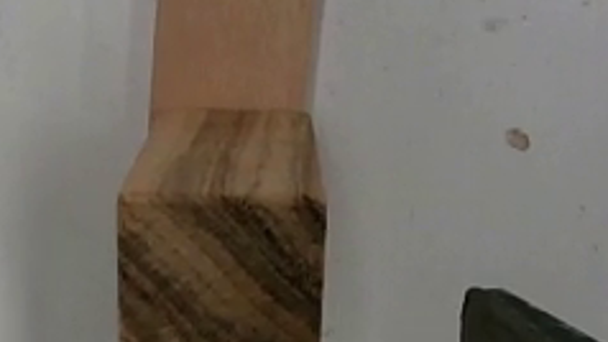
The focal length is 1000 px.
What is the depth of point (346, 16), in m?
0.202
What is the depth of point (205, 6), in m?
0.193
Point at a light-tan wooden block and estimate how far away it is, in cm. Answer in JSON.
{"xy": [236, 8], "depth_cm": 19.3}
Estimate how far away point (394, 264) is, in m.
0.217
